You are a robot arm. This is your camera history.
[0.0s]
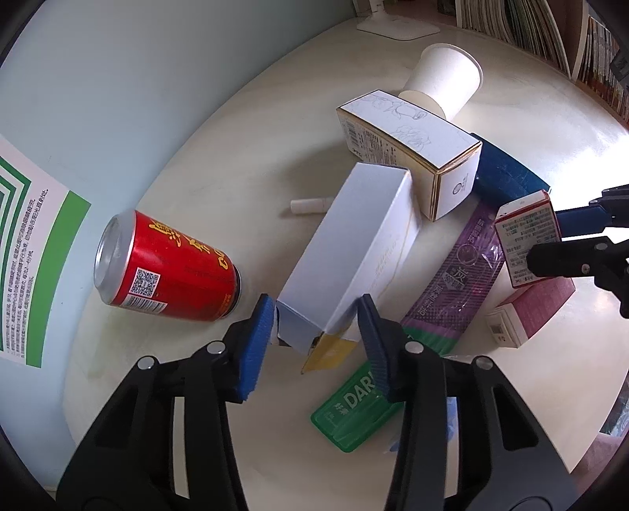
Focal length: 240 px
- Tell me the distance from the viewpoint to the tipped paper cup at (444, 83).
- ~15.4 centimeters.
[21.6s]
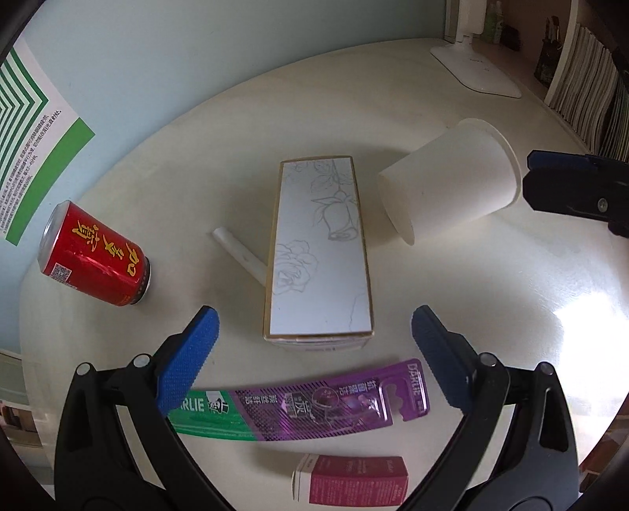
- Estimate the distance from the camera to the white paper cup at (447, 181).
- ~12.1 centimeters.
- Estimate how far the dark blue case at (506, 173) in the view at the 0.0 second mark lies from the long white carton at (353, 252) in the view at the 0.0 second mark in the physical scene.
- ~14.6 centimeters.
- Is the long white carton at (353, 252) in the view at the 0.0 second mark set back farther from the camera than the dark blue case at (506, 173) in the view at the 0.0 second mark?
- No.
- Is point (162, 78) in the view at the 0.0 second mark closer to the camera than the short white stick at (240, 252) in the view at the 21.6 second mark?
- No.
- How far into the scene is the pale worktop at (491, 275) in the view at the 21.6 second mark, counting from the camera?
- ~14.5 centimeters.
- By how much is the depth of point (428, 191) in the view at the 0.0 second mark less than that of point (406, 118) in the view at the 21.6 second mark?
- 8.5 centimeters.
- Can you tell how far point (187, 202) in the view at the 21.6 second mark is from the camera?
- ~22.4 centimeters.
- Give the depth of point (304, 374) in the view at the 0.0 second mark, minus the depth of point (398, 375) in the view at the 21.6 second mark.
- 3.3 centimeters.
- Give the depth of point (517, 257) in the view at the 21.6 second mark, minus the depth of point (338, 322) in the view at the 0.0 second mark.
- 2.9 centimeters.
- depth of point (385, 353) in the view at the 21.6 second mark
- ~14.2 centimeters.
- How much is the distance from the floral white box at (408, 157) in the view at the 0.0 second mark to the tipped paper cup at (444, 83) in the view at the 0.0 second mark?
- ~10.7 centimeters.
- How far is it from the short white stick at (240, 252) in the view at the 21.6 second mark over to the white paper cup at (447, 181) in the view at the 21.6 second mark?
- ~15.5 centimeters.
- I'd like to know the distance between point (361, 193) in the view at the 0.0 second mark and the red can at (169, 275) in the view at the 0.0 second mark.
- ~12.3 centimeters.
